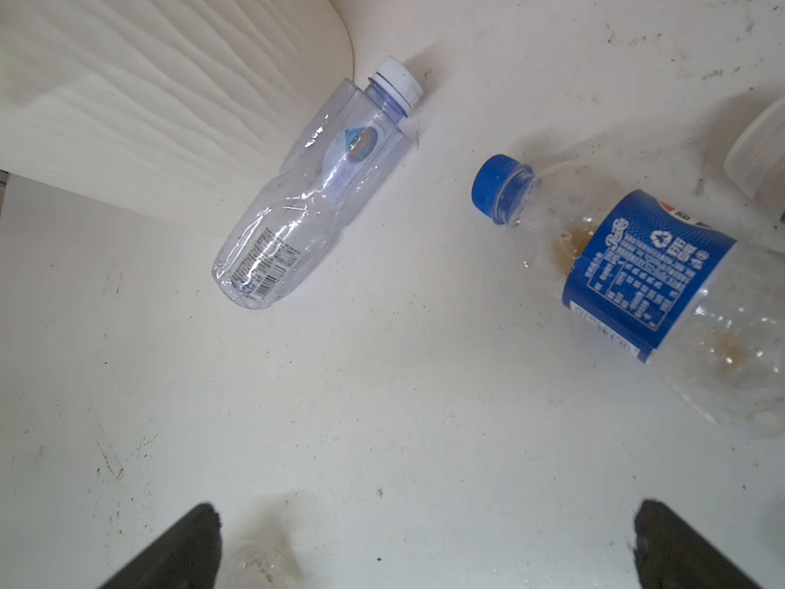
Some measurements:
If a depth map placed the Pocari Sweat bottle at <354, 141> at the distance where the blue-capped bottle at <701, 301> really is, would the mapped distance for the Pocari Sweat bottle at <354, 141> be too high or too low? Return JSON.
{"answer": "too low"}
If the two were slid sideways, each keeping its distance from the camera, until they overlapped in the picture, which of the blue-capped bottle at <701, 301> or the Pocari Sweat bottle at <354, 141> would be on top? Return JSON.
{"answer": "the blue-capped bottle"}
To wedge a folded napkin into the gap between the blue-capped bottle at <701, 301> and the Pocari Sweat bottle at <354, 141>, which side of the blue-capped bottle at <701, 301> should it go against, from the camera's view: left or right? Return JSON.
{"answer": "left"}
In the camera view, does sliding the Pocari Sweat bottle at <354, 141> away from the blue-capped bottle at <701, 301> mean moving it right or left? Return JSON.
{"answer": "left"}
